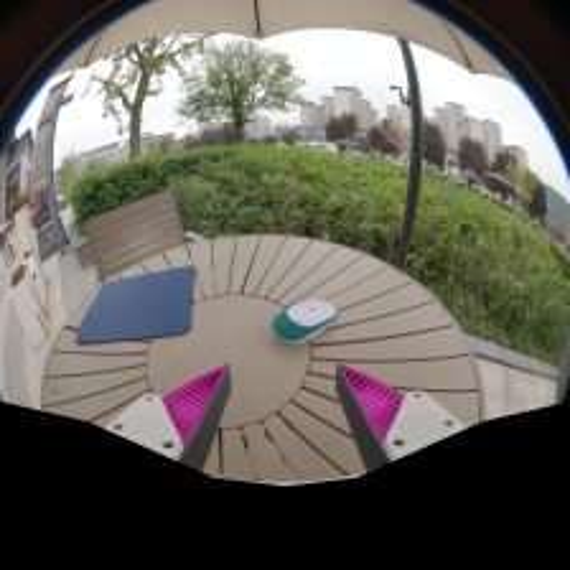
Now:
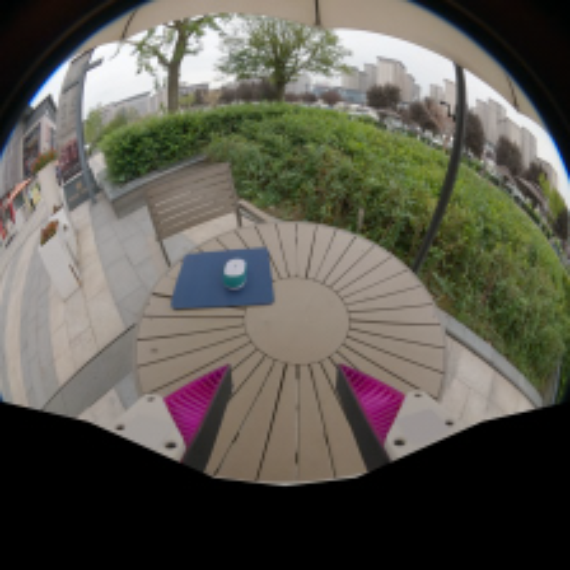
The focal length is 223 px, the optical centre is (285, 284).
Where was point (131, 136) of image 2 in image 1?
[93, 181]
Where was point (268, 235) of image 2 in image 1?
[199, 253]
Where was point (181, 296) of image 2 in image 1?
[88, 328]
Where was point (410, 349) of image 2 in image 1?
[419, 372]
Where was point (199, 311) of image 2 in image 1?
[101, 346]
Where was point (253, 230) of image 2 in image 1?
[184, 251]
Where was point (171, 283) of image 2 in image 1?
[82, 314]
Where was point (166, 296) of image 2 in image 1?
[74, 329]
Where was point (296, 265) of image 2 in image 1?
[229, 281]
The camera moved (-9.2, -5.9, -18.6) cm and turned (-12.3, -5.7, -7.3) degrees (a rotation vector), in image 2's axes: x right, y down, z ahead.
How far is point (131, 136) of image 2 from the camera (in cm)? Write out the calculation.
Match in image 1: (93, 181)
Lens distortion: too large to triangulate
Depth by eye ≈ 184.2 cm
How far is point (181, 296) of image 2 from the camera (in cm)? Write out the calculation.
Match in image 1: (88, 328)
Lens distortion: too large to triangulate
Depth by eye ≈ 51.7 cm
